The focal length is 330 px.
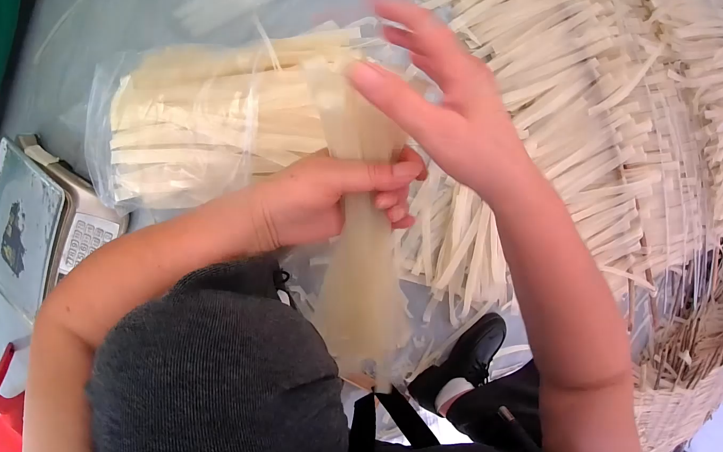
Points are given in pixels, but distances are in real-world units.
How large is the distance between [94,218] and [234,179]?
1.023 ft

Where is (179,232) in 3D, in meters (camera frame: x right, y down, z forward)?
(-0.133, 0.003, 0.213)

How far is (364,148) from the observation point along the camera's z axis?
221 mm

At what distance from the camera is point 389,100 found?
163 millimetres

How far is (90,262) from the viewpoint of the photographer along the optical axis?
0.597 feet

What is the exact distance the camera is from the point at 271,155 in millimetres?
355

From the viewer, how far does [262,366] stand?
0.14 metres

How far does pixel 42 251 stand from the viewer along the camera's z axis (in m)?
0.36

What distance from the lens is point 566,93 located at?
49.3 cm

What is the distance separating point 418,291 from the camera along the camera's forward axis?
592 mm

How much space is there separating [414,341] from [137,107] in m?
0.63

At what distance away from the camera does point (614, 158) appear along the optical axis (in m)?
0.50

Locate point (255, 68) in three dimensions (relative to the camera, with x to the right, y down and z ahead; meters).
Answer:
(-0.123, -0.192, 0.345)

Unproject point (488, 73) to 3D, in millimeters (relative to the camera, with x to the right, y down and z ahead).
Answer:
(77, -90, 167)
